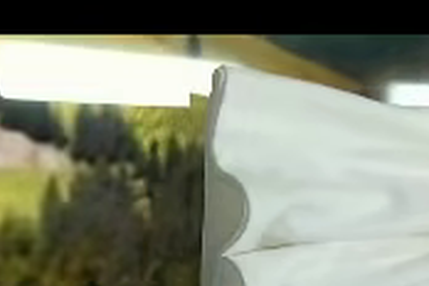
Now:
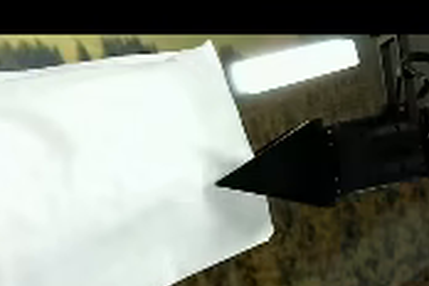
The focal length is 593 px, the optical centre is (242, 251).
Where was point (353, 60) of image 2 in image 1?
out of view
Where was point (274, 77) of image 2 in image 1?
out of view
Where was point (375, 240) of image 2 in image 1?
out of view
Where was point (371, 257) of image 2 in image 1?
out of view
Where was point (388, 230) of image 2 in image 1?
out of view
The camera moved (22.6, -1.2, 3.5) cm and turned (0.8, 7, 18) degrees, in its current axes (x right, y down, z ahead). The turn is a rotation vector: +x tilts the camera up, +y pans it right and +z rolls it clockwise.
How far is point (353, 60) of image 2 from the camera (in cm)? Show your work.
Same point in image 1: out of view, so can't triangulate
Estimated depth ≈ 64.0 cm
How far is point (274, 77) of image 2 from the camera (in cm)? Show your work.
Same point in image 1: out of view, so can't triangulate
Estimated depth ≈ 55.5 cm
